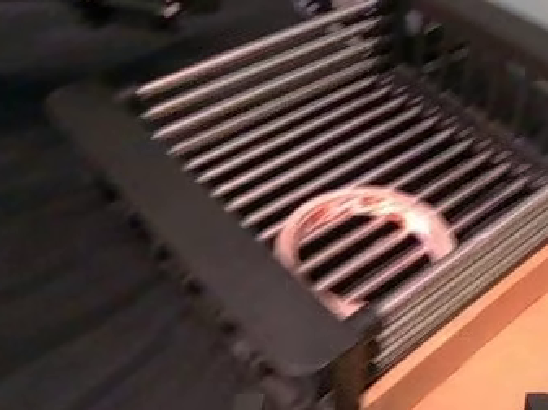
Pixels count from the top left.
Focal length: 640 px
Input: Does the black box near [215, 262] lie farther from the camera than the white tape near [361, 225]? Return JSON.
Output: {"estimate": false}
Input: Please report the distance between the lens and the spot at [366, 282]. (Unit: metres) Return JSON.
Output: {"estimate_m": 0.339}
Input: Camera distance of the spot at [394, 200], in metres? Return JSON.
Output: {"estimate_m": 0.362}
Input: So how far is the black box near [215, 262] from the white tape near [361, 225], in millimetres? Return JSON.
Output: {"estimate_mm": 143}
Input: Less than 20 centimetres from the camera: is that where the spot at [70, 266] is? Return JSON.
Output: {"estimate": false}
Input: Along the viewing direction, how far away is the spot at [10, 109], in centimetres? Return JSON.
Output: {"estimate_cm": 49.4}
